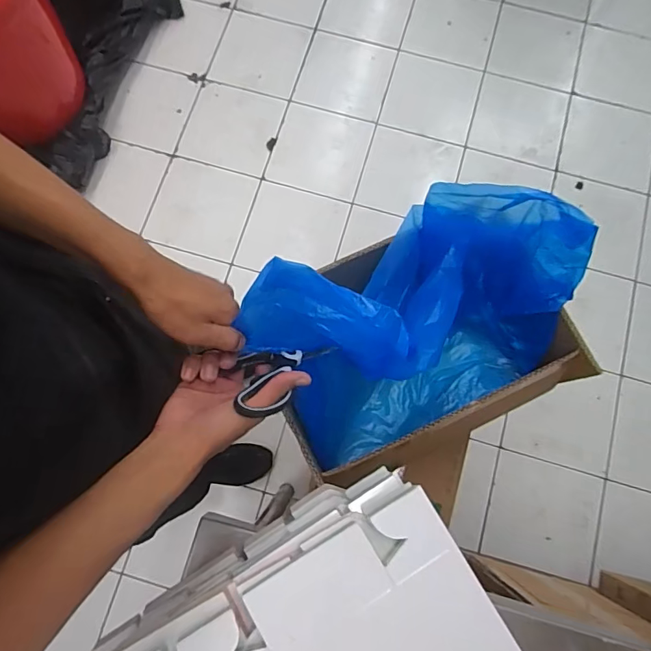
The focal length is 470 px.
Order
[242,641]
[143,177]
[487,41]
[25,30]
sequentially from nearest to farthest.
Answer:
[242,641], [25,30], [143,177], [487,41]

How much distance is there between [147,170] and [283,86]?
537mm

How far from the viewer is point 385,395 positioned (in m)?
0.705

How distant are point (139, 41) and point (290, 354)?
160.8 centimetres

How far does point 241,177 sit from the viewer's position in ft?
5.002

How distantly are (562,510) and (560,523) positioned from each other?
0.034 metres

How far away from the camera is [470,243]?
0.584 metres

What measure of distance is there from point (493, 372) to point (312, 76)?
130.0 cm

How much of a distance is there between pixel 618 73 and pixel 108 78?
1.710 metres

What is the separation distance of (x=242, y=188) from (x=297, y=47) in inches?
21.37

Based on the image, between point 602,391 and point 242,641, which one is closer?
point 242,641

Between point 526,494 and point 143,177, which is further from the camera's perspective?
point 143,177

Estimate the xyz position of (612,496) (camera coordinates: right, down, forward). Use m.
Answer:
(0.811, 0.481, 1.330)

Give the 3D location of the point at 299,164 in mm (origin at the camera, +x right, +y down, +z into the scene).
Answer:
(-86, -529, 1546)

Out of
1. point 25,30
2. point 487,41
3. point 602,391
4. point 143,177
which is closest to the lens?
point 25,30

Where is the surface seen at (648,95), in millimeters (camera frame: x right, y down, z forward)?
(1077, -767, 1574)

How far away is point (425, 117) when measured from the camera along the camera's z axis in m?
1.578

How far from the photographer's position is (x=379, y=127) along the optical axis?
1573mm

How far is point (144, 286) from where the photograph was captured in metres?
0.400

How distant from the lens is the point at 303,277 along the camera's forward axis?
0.426 m

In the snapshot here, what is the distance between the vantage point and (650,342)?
1.409m

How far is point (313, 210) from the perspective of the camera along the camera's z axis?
153.3cm

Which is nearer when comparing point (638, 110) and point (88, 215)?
point (88, 215)
